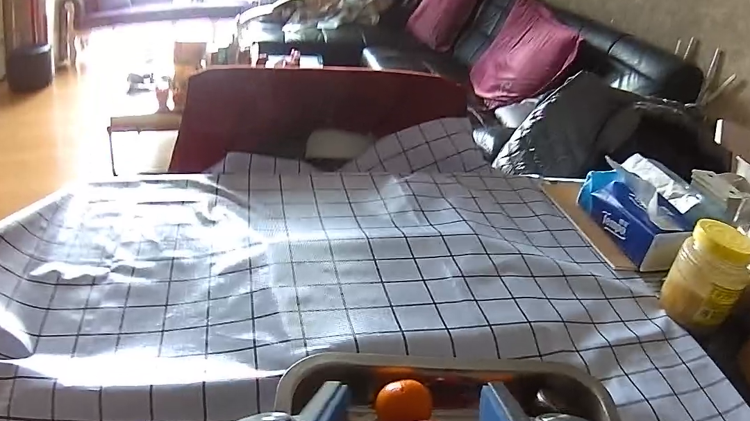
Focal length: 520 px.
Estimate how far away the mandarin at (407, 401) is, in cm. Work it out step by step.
Actual size: about 4.2 cm
Endpoints: (376, 416), (430, 391)
Size in the image = sqrt((430 - 376)^2 + (416 - 391)^2) = 60 px
Depth = focal length * actual size / size in the image = 520 * 4.2 / 60 = 36.4 cm
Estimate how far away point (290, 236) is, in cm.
52.6
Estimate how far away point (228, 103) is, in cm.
74.7
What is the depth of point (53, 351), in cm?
35.5
